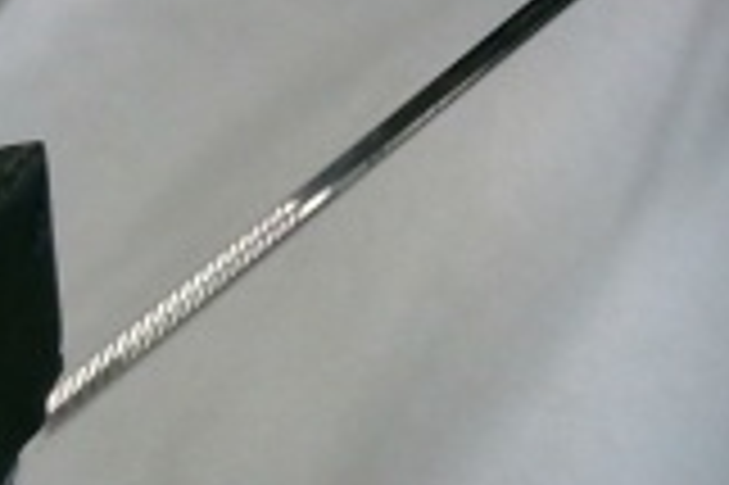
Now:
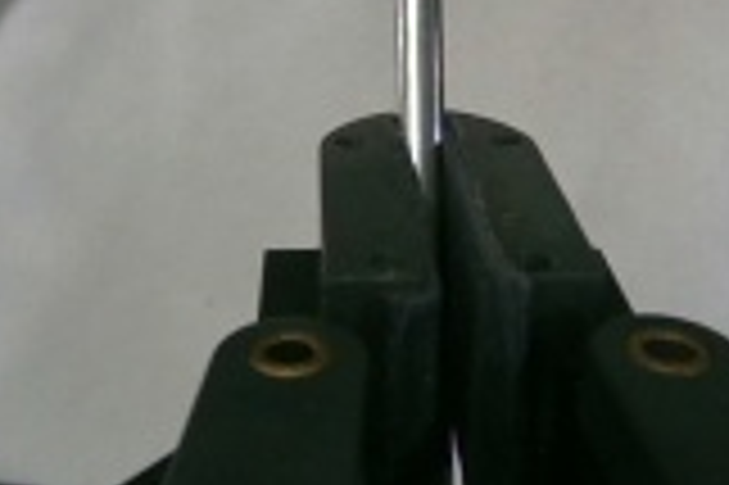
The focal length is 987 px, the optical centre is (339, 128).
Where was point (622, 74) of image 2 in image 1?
[440, 236]
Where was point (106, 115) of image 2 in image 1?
out of view
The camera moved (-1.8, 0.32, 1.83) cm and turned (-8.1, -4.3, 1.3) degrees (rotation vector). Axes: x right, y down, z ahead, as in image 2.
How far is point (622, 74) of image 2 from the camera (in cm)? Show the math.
In image 1: (440, 236)
Lens distortion: small
With the camera's turn undone = (440, 236) rotated by (8.1, 4.3, -1.3) degrees = (516, 93)
Shift in x = 516 − 622 = -106 px
Pixels from centre = 516 − 339 = 177 px
Depth = (focal length × move right − pixels from centre × move ahead) / shift = (987 × (-1.8) − 177 × 1.83) / (-106) = (-1776.6 − 323.91) / (-106) = -2100.51 / (-106) = 19.8 cm
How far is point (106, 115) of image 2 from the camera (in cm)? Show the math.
In image 1: out of view, so can't triangulate
Depth by eye ≈ 19.4 cm
